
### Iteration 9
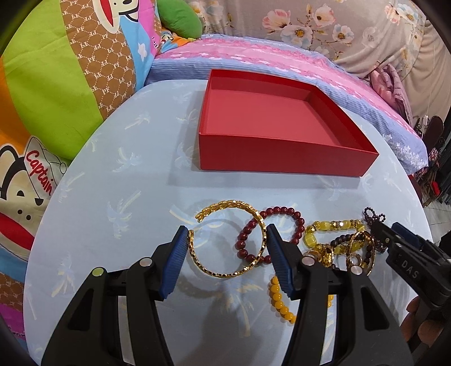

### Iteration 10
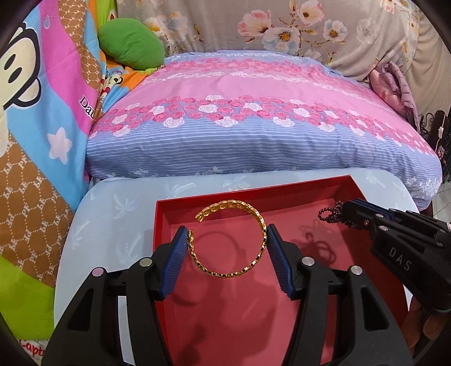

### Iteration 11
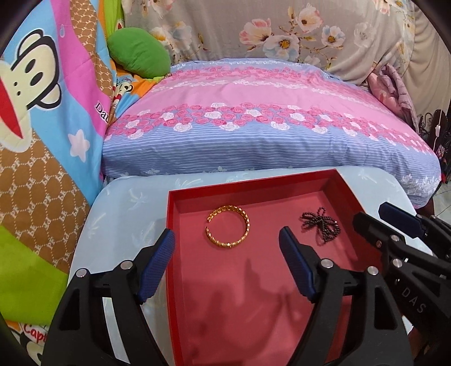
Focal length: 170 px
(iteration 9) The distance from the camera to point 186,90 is thirty-three centimetres.
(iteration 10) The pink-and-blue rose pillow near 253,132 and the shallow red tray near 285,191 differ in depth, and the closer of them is the shallow red tray.
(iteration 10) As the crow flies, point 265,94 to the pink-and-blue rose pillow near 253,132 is eighteen centimetres.
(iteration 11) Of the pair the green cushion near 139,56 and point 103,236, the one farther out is the green cushion near 139,56.
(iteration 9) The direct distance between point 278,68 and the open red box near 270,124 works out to thirty-one centimetres.
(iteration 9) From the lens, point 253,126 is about twenty-five centimetres away.
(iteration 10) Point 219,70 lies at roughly fifty-one centimetres from the camera.
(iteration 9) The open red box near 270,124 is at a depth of twenty-six centimetres.
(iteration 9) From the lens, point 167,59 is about forty centimetres away.
